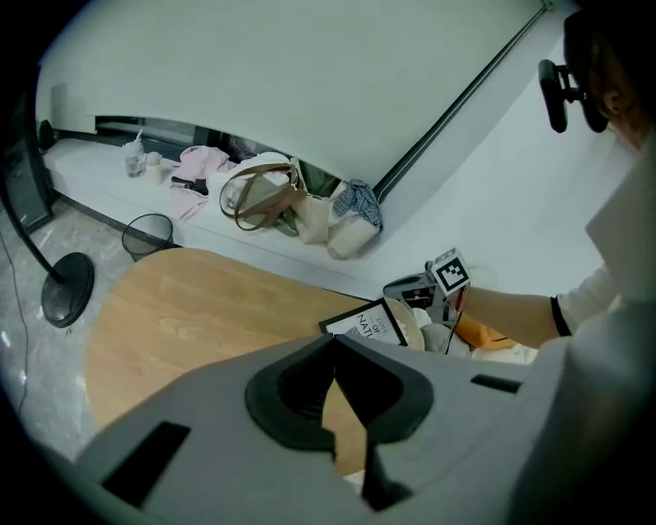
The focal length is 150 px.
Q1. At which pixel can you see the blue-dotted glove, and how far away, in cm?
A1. No blue-dotted glove in view.

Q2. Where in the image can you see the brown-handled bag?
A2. (261, 201)

